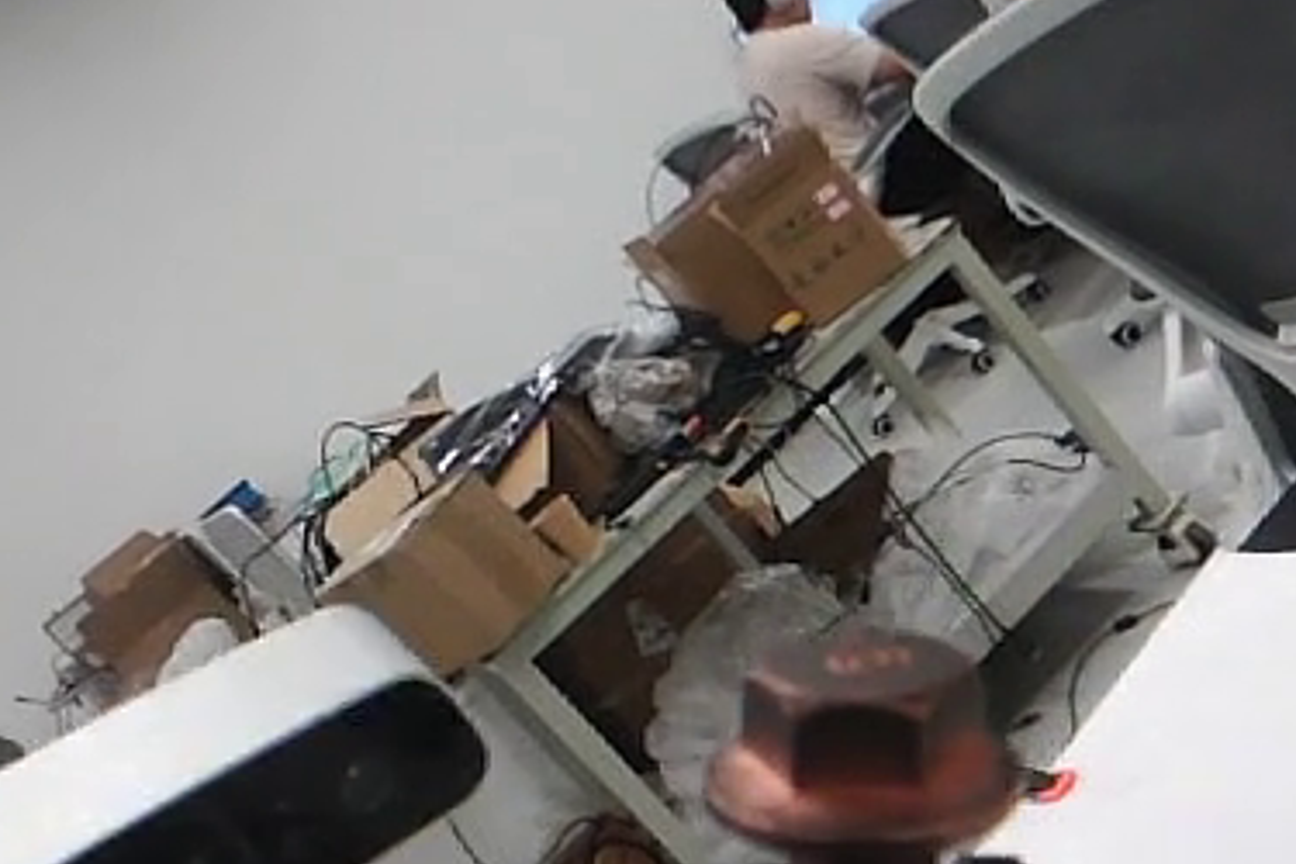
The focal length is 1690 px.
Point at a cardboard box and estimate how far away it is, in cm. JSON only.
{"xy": [461, 571], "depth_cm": 252.5}
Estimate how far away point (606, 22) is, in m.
4.302
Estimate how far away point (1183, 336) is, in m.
1.799
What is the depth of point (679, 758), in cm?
265.6
